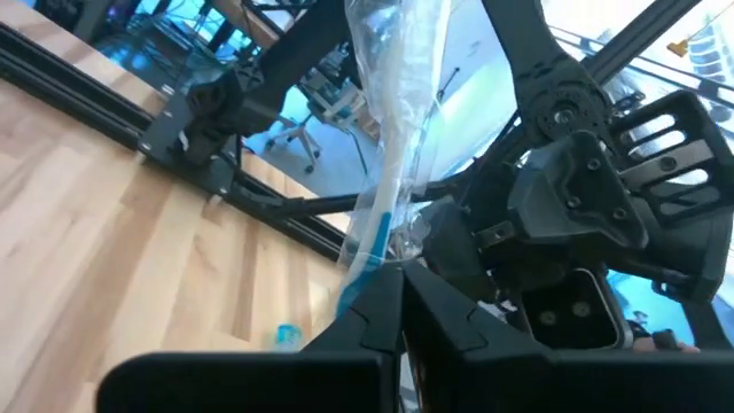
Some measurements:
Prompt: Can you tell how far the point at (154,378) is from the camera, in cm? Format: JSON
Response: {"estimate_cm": 3.5}

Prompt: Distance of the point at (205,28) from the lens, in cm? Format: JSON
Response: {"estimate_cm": 279.3}

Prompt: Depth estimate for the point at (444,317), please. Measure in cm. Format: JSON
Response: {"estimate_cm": 7.0}

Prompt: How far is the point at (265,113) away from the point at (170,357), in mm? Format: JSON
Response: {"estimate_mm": 461}

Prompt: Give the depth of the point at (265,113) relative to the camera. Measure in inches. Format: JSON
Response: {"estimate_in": 18.2}

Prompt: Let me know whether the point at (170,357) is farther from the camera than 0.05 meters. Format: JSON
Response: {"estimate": false}

